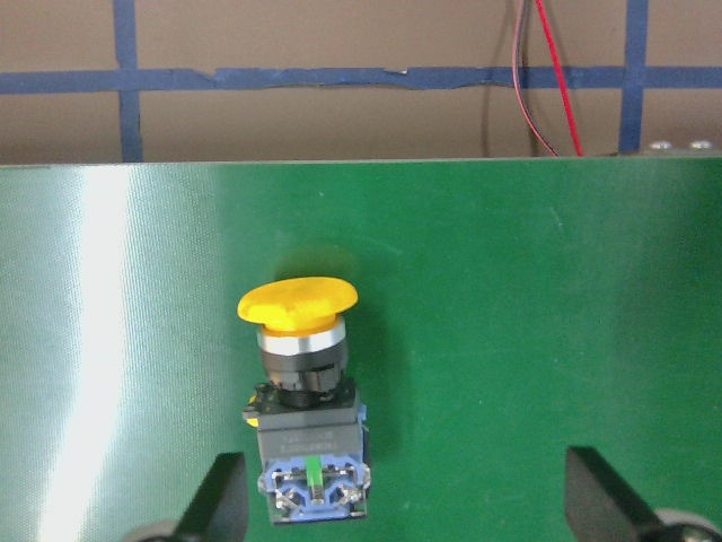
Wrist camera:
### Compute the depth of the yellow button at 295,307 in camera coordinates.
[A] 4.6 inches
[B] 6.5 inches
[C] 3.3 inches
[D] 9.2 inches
[B]

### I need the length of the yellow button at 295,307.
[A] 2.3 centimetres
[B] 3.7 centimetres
[B]

